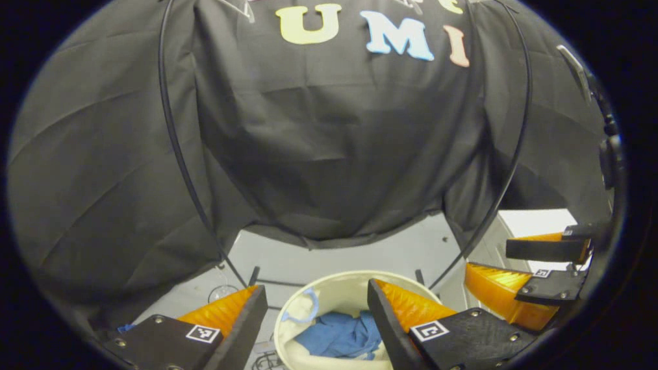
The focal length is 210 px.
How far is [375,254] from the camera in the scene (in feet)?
3.216

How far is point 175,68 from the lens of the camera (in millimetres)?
614

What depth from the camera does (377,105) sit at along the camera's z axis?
763 millimetres

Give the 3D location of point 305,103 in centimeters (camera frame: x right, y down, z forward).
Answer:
(-8.8, -36.9, 76.6)

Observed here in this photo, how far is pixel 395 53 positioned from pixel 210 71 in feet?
2.718

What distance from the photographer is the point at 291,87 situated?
0.741 meters

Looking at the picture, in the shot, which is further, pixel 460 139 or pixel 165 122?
pixel 460 139

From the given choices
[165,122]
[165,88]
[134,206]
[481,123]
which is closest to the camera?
[165,88]

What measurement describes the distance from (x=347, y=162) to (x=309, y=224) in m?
0.406

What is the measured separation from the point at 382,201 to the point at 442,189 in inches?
13.49

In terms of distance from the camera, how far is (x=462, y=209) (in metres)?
1.011

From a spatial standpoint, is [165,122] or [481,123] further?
[481,123]

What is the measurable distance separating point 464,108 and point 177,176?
1396 mm

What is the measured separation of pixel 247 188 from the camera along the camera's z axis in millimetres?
984

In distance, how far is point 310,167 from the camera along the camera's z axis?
2.853ft

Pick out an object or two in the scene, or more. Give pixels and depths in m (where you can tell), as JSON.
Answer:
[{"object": "thin black pole", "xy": [173, 140]}, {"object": "pale grey floor", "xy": [348, 248], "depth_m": 1.018}]

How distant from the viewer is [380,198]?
0.937 m

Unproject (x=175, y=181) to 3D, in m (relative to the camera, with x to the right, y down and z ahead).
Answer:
(-0.695, -0.018, 0.755)
